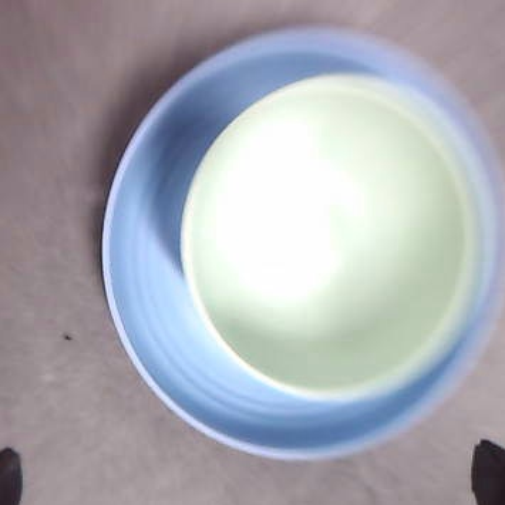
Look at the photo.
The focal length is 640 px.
**In the real world, how wide is the blue plate at (202,384)?**
That'd be about 0.222 meters.

